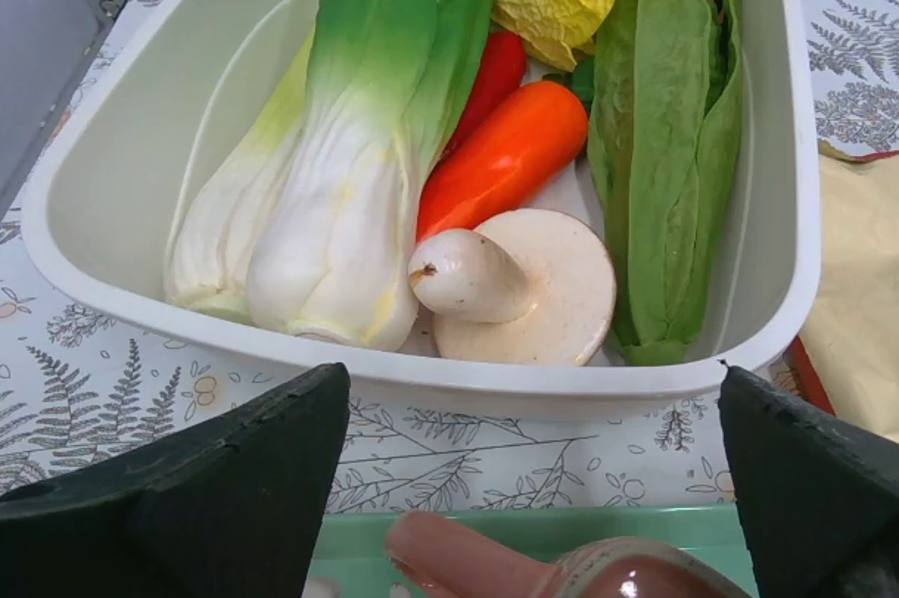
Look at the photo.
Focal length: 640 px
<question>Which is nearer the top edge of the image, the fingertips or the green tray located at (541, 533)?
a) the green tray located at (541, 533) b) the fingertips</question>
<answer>b)</answer>
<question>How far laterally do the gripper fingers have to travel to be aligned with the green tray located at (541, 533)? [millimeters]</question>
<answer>3 mm to the right.</answer>
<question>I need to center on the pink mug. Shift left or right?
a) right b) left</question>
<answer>a)</answer>
